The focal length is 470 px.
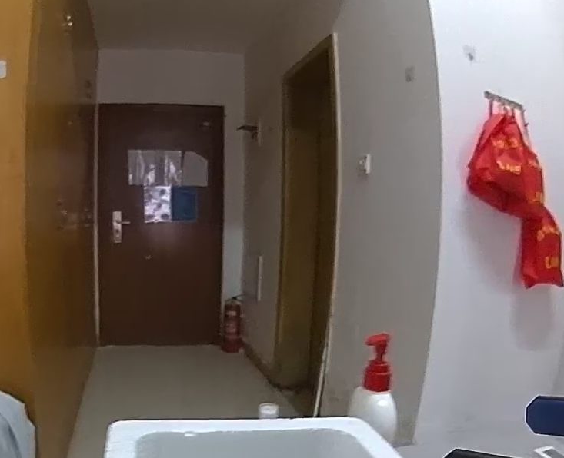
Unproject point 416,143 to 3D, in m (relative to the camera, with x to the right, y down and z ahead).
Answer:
(0.493, -0.330, 1.668)

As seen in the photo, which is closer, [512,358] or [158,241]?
[512,358]

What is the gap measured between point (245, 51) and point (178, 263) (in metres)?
1.97

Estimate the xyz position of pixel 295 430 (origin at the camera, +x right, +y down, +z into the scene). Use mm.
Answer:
(12, 132, 295)

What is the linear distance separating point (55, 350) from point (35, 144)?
834mm

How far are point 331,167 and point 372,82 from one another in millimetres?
603

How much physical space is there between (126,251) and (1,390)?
261.0 cm

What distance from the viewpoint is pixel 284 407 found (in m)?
2.64

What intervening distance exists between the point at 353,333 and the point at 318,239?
91.5cm

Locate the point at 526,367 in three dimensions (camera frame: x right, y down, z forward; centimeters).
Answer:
(99.7, 45.5, 165.4)

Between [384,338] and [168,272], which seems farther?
[168,272]

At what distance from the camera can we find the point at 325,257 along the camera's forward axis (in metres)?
2.56

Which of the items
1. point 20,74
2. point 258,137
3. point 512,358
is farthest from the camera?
point 258,137

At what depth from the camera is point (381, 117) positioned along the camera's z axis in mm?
1900

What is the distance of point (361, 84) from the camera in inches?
81.20

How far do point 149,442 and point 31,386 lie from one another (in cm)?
122.3

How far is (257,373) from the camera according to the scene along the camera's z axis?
3.29 meters

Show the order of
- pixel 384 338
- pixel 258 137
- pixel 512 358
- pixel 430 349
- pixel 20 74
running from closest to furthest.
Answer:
pixel 384 338 → pixel 20 74 → pixel 430 349 → pixel 512 358 → pixel 258 137

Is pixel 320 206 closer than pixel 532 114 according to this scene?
No

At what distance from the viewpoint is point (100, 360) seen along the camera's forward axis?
325.8 cm

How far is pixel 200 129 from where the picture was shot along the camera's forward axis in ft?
12.94

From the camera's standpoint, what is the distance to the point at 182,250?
3894 mm

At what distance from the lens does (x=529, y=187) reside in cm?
147.9
